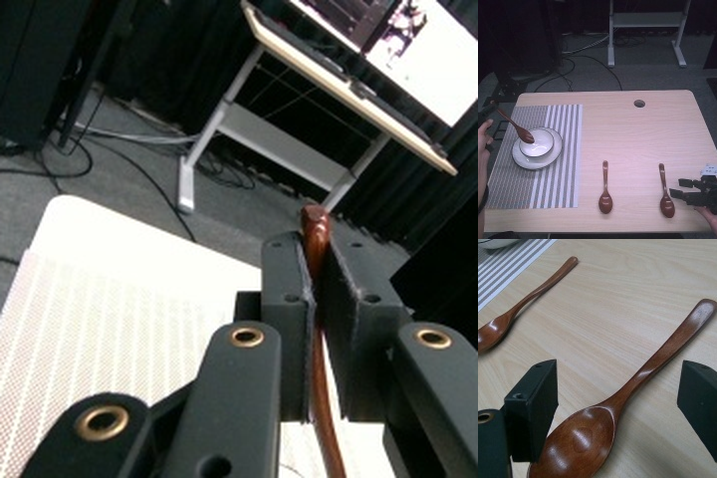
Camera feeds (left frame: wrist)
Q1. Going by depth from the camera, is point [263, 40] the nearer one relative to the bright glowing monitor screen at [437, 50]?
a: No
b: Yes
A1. b

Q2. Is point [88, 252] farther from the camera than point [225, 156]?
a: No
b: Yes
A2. a

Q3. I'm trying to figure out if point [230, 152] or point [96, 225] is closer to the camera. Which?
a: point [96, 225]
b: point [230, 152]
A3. a

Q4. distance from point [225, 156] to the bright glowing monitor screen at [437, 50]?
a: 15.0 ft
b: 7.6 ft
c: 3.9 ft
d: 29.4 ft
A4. c

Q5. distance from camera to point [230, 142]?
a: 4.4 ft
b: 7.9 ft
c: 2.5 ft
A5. b

